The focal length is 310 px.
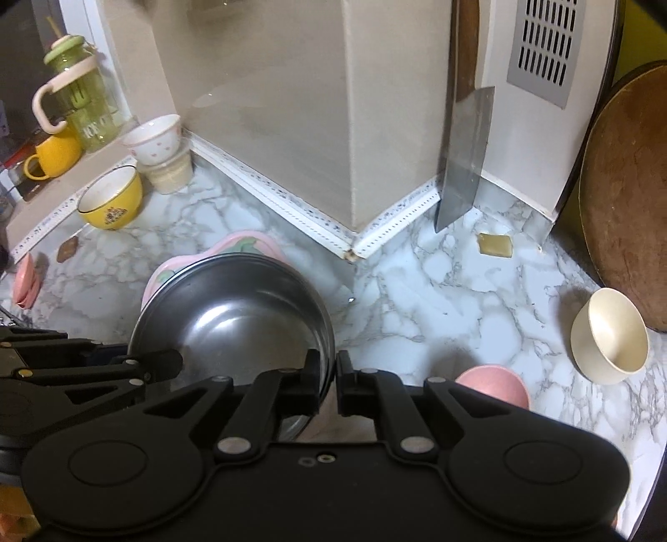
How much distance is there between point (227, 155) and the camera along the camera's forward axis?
43.6cm

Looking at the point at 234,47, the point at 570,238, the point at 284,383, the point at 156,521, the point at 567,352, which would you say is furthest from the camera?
the point at 570,238

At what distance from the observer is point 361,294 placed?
352mm

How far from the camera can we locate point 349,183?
26.1cm

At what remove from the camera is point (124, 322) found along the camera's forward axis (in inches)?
13.72

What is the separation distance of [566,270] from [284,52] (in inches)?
17.51

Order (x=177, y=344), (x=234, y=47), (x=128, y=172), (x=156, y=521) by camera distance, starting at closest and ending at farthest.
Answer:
(x=156, y=521), (x=177, y=344), (x=234, y=47), (x=128, y=172)

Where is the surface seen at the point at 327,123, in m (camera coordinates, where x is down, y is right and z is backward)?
(-0.129, 0.000, -0.230)

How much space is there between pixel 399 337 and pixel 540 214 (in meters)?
0.267

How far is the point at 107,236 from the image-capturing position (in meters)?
0.461

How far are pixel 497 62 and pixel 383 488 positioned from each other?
16.77 inches

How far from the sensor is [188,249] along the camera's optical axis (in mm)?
418

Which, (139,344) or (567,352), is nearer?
(139,344)

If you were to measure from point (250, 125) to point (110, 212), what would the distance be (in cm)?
28.7

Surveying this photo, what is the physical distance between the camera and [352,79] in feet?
0.601

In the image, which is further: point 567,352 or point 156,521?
point 567,352

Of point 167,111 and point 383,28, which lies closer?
point 383,28

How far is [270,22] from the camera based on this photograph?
0.186m

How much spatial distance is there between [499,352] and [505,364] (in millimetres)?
16

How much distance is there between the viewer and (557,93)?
232 millimetres

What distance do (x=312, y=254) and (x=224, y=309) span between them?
20.1 cm

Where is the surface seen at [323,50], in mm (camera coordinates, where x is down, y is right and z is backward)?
(-165, -3, -176)

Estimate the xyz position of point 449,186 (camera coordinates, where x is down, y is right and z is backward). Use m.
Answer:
(-0.118, 0.152, -0.354)
